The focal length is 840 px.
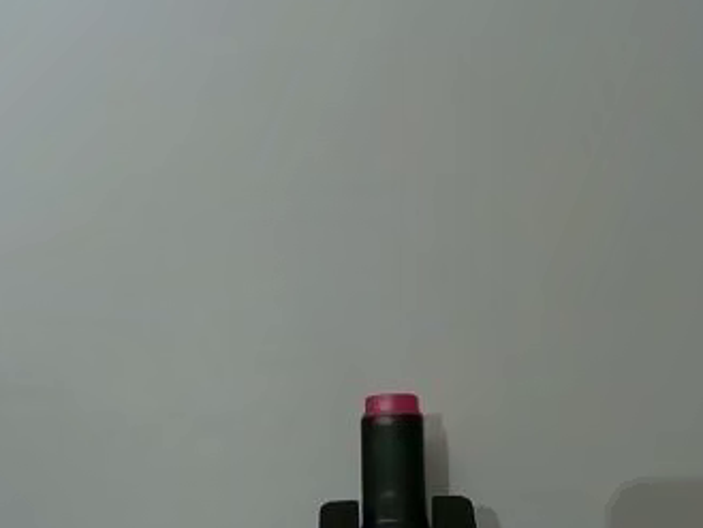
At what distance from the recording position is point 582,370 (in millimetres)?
218

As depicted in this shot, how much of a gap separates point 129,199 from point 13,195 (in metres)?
0.037

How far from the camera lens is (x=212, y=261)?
24.4cm

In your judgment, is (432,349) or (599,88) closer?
(432,349)

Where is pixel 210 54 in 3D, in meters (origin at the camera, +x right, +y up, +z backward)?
(-0.046, 0.068, -0.276)

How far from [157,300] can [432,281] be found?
7.8 cm

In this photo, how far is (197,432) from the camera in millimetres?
223

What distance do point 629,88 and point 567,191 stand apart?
0.041 meters

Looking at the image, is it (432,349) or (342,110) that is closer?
(432,349)

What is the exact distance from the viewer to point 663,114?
24.7cm

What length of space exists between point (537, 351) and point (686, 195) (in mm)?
64

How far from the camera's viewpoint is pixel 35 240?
9.98 inches

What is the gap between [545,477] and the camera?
0.208 metres

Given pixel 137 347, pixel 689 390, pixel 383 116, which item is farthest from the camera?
pixel 383 116

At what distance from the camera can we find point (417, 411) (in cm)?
17.2

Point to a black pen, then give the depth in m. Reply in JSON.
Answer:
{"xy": [392, 437], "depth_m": 0.167}

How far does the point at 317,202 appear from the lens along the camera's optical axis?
24.8 centimetres

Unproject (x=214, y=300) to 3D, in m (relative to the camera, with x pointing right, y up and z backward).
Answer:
(-0.038, -0.010, -0.239)
